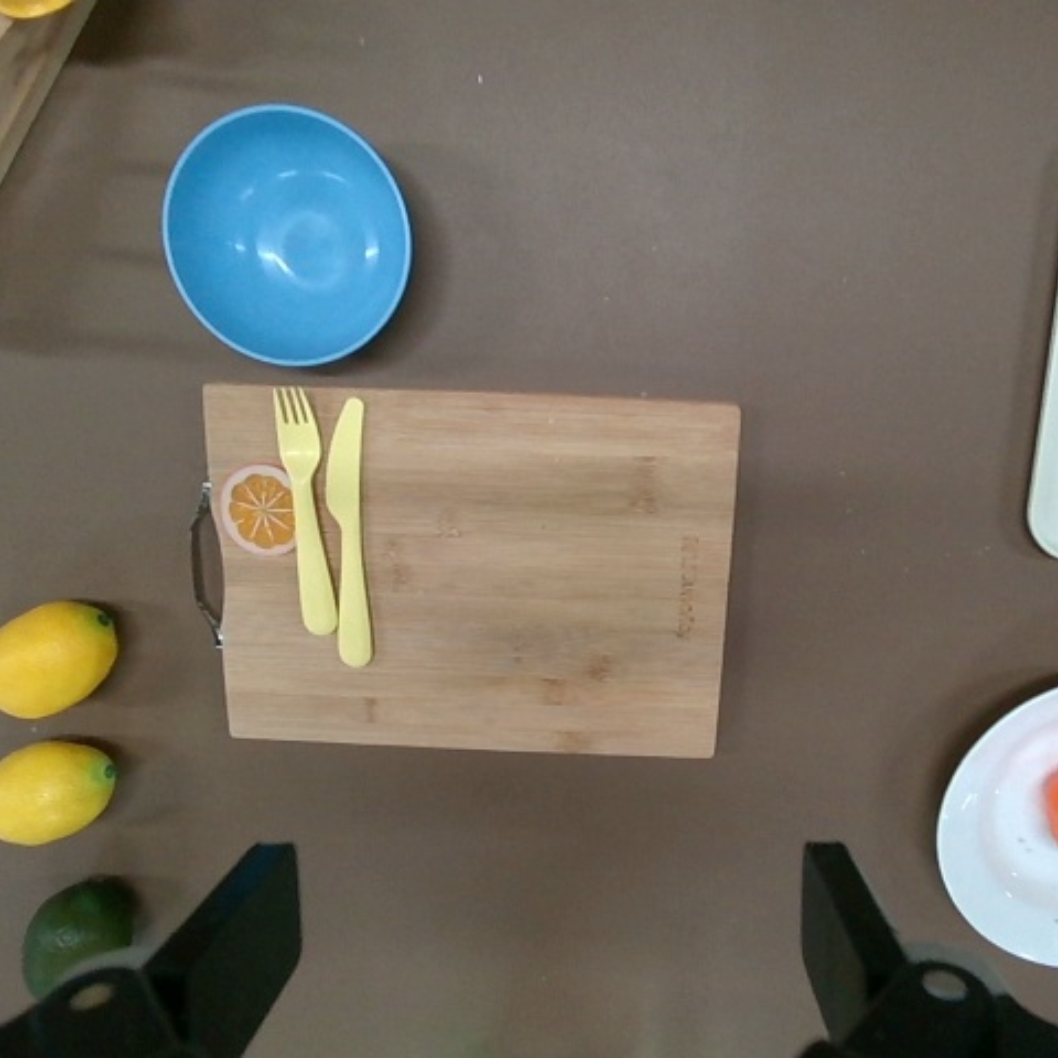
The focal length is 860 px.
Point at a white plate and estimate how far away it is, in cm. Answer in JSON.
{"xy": [1056, 913], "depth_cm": 60.9}
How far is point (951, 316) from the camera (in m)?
0.52
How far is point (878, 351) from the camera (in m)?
0.52
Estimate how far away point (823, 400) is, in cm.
53.0
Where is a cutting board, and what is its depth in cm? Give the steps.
Pixel: (547, 534)
Edges: (222, 558), (729, 582)
Apparent size = sqrt((729 - 222)^2 + (582 - 558)^2) = 508 px
Physical size ≈ 32.3 cm
Depth = focal length * physical size / apparent size = 860 * 32.3 / 508 = 54.7 cm
